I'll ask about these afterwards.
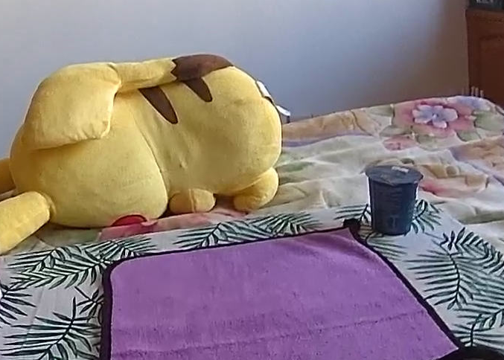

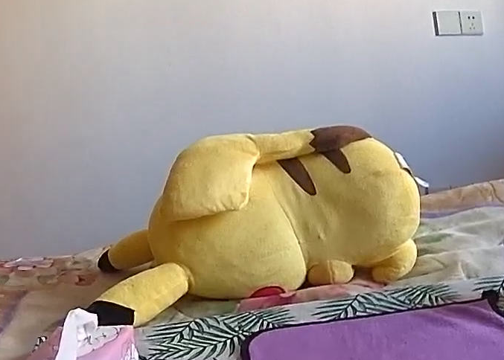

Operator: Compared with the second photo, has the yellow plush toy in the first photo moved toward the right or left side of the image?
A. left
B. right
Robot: A
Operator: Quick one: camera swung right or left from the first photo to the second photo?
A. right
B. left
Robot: B
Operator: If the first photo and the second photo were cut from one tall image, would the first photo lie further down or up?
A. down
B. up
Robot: A
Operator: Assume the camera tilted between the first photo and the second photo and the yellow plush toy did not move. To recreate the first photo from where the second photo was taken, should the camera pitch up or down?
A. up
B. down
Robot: B
